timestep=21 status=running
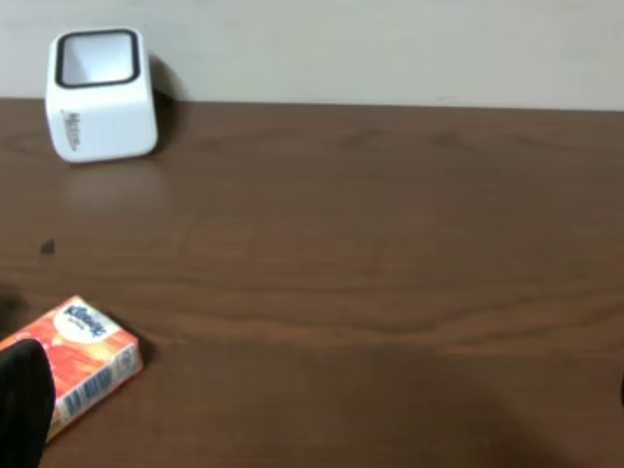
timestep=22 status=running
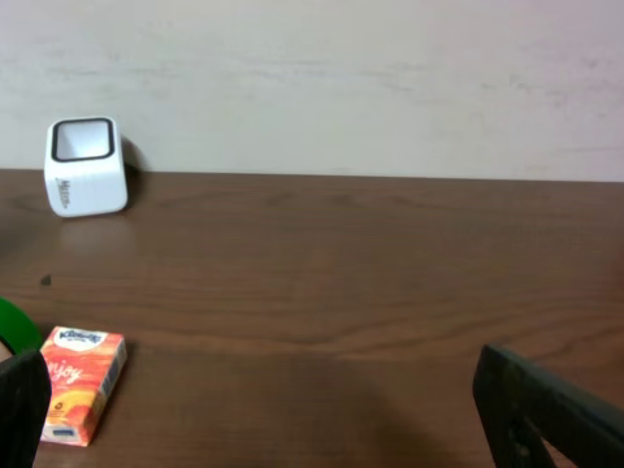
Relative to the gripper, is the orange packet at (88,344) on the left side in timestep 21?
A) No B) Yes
B) Yes

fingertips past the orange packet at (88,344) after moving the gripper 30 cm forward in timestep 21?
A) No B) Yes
B) Yes

